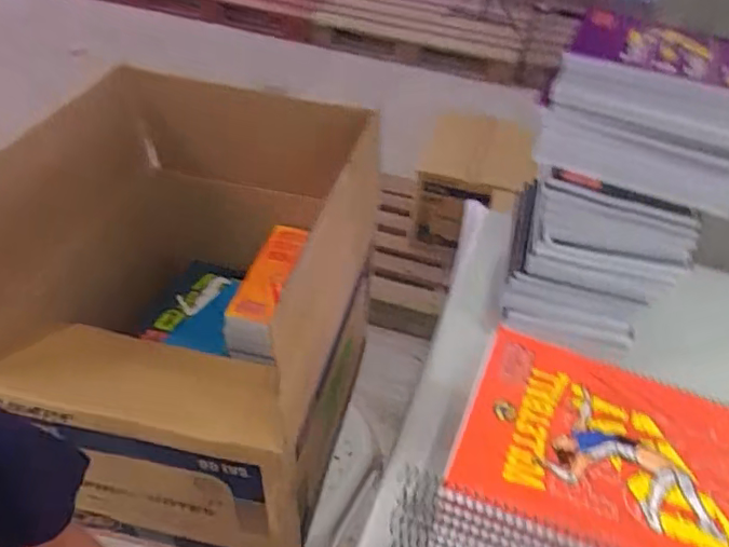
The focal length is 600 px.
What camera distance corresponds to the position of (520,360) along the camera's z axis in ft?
1.456

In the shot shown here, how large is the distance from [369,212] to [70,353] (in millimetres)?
368

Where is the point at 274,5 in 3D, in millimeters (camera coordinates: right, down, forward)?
(-350, -1051, 2394)

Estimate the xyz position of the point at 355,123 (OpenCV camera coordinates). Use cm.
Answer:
(-1.0, -17.6, 71.0)

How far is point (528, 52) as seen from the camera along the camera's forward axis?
2.414 metres

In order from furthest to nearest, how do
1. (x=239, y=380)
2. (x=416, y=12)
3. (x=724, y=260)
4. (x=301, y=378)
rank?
(x=416, y=12) > (x=724, y=260) > (x=239, y=380) > (x=301, y=378)

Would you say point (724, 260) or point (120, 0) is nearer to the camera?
point (724, 260)

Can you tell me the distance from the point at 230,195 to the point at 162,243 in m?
0.149

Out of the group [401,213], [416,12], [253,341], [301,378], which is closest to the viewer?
[301,378]

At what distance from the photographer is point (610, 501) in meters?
0.370

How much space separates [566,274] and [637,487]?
0.280 metres

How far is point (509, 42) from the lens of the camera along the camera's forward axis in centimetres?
238.6

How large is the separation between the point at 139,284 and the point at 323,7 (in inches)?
69.57

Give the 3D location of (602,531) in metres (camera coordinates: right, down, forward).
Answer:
(0.143, 0.155, 0.356)

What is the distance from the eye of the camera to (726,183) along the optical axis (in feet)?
1.725

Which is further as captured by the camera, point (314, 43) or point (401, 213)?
point (314, 43)

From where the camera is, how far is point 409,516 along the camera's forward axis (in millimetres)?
397

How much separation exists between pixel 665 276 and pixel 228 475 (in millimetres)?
475

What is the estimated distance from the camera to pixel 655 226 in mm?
554

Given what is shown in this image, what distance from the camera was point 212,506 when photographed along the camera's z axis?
0.644 meters

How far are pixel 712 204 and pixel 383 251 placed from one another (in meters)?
1.234

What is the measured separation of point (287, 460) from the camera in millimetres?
598
